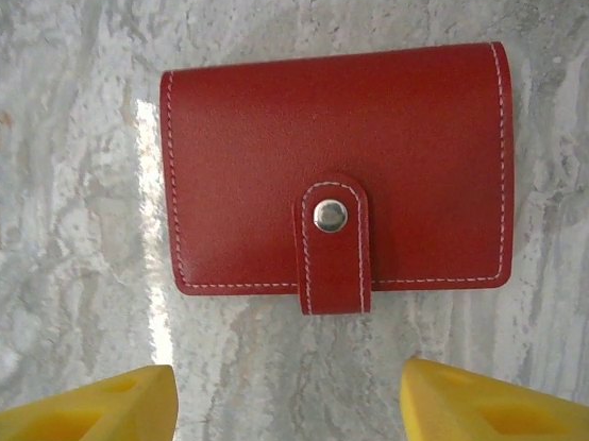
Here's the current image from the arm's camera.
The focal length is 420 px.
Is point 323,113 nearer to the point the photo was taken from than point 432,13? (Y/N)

Y.

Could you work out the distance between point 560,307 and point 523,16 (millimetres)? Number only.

99

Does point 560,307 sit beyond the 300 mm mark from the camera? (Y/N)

N.

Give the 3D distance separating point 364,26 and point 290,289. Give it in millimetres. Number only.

96

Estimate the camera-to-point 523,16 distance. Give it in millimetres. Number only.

143

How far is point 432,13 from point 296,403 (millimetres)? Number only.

144

